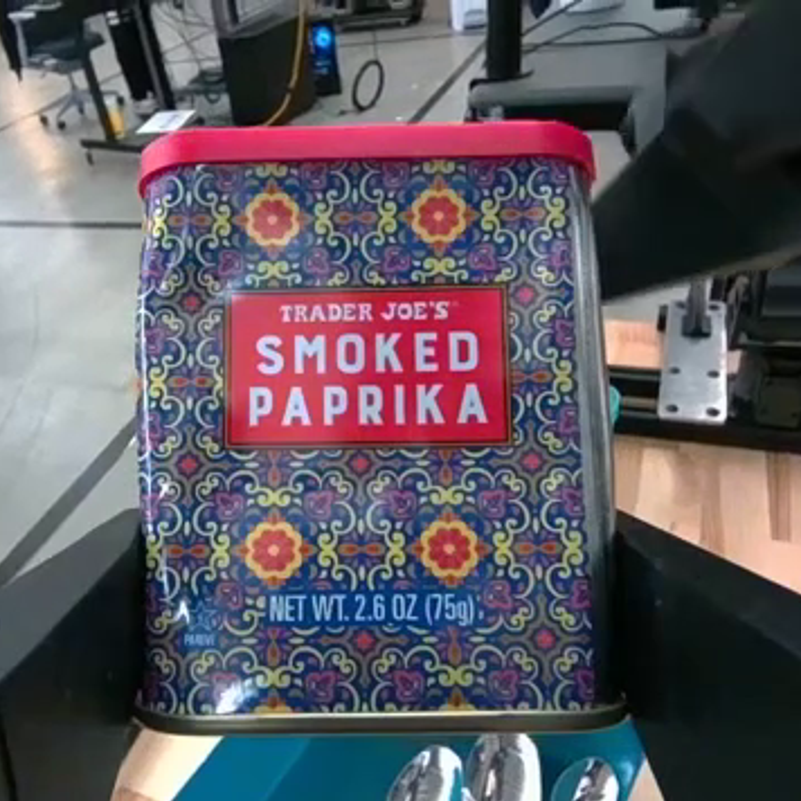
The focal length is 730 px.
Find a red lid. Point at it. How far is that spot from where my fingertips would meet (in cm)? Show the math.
Where the fingertips would meet: pixel (377, 539), depth ≈ 11.0 cm
Red lid: pixel (500, 138), depth ≈ 9.4 cm
Forward = object depth − fingertip depth = 9.4 − 11.0 = -1.6 cm
Right of the fingertips ≈ 1.5 cm
Down from the fingertips ≈ -5.4 cm
Straight-line distance = √(forward² + right² + down²) = √((-1.6)² + 1.5² + (-5.4)²) = 5.8 cm
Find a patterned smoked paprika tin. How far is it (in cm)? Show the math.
Pixel: (376, 496)
Opposite edges: (374, 126), (380, 729)
Apparent size = √((380 − 374)² + (729 − 126)²) = 603 px
Real size ≈ 7.6 cm
Depth = focal length × real size / apparent size = 730 × 7.6 / 603 = 9.2 cm
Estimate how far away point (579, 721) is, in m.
0.09
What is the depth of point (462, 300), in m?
0.09
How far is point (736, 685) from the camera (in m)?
0.07
